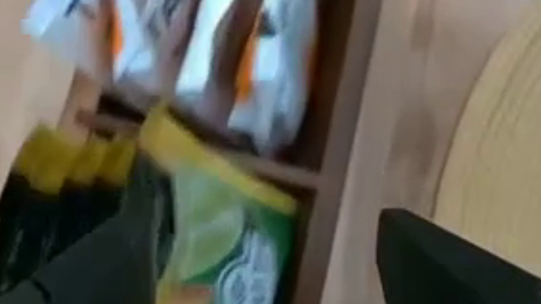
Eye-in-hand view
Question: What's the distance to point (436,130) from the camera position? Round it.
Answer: about 24 cm

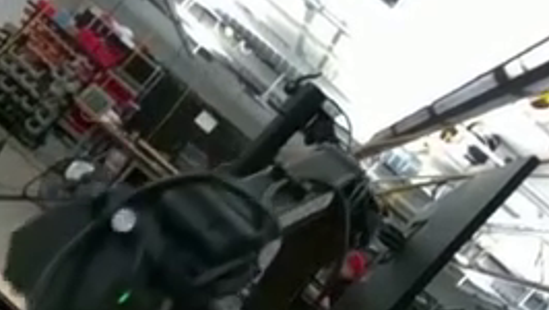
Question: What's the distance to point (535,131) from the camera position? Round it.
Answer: about 398 cm

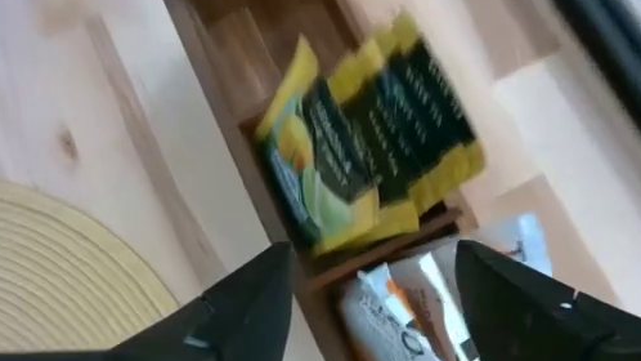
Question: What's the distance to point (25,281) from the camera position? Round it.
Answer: about 23 cm

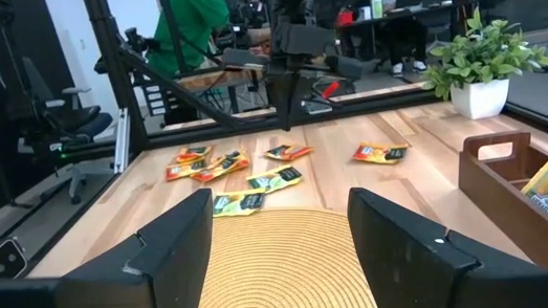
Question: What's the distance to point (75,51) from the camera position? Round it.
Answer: about 320 cm

